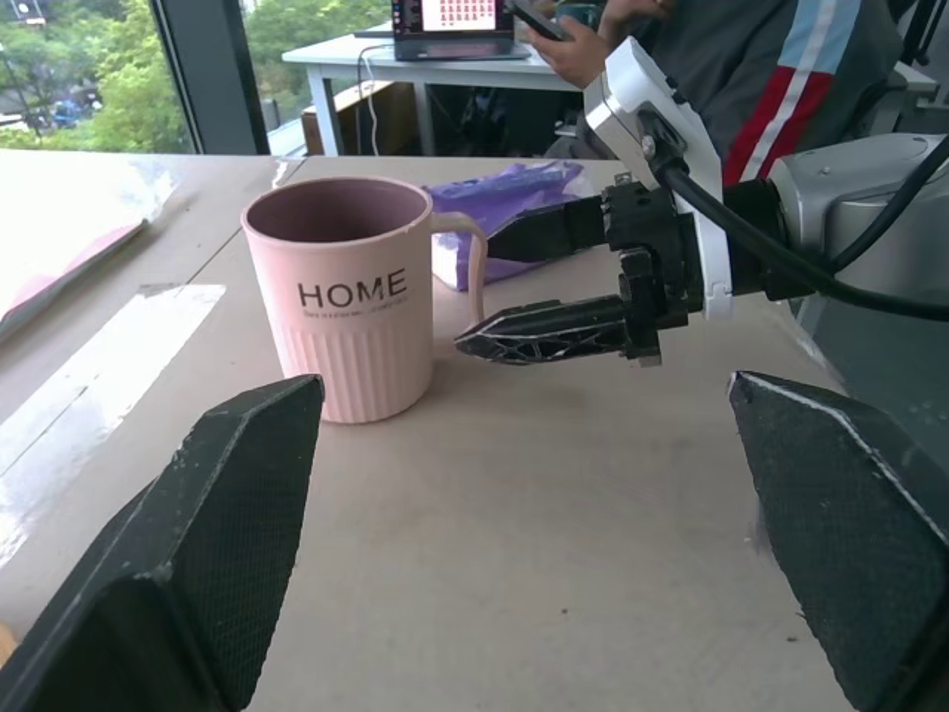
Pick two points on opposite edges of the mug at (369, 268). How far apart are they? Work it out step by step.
Physical size: about 12.5 cm
Endpoints: (344, 176), (408, 407)
Apparent size = sqrt((408 - 344)^2 + (407 - 176)^2) = 240 px
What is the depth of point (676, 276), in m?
0.233
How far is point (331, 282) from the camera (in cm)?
24.3
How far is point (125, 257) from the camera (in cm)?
47.0
